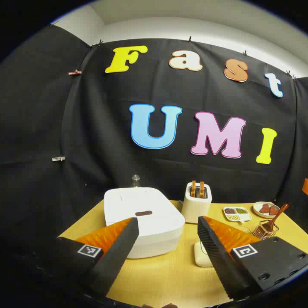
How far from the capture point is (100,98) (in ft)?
2.651

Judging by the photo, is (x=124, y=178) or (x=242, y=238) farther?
(x=124, y=178)

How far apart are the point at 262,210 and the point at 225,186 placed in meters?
0.305

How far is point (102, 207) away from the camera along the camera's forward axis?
628 millimetres

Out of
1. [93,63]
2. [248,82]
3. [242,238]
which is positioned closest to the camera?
[242,238]

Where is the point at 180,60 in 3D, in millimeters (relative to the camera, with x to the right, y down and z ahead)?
(161, -742, 724)

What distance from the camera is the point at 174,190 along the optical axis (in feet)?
2.688

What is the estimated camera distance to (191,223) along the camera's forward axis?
0.542 meters

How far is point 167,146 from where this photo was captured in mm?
804

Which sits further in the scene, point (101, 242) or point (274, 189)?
point (274, 189)

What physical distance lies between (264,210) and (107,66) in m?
1.493

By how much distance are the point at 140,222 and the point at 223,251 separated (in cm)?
27.6

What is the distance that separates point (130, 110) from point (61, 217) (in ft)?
3.293

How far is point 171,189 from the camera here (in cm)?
82.2

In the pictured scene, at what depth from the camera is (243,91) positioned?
67.3cm

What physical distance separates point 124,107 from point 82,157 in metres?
0.469

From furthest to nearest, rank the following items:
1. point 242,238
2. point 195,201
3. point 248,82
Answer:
point 248,82 > point 195,201 > point 242,238

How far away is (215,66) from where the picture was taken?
2.257 feet

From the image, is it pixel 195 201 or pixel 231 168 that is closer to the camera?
pixel 195 201

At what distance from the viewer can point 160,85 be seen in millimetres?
769

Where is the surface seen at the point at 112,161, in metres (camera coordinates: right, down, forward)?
(-0.257, 0.052, 0.829)

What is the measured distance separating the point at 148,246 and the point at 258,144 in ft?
2.867

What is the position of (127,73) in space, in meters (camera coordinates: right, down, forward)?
(-0.194, -0.623, 0.778)
